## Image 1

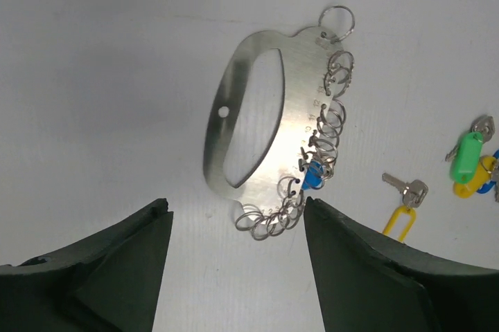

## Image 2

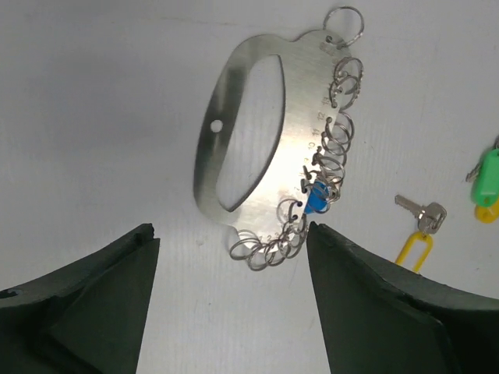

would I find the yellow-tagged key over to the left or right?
right

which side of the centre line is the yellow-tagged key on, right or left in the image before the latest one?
right

